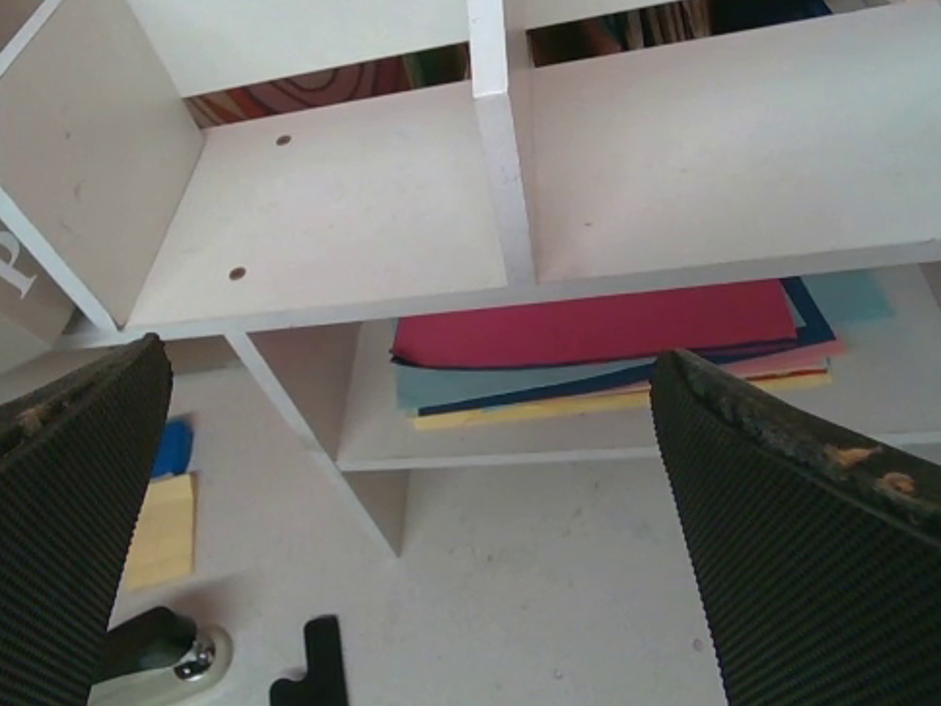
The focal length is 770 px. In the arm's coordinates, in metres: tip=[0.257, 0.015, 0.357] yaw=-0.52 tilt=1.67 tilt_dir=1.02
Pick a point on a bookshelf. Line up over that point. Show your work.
Bookshelf: at (854, 141)
Where the gripper would land: (513, 587)
Offset right in the image ≈ 0.150 m
Offset up in the image ≈ 0.157 m
Image right, in the arm's axes = (cos(yaw), sin(yaw)) = (cos(-0.52), sin(-0.52)) = (0.868, -0.497)
Image up, in the arm's axes = (-sin(yaw), cos(yaw)) = (0.497, 0.868)
Move = offset right · image right + offset up · image up = 0.150 · (0.868, -0.497) + 0.157 · (0.497, 0.868) = (0.208, 0.062) m
Goal = tip + move = (0.257, 0.015) + (0.208, 0.062) = (0.465, 0.077) m
Length of the move = √(0.208² + 0.062²) = 0.217 m
Lined up before the move (within 0.02 m)? 0.217 ≥ 0.02, so no
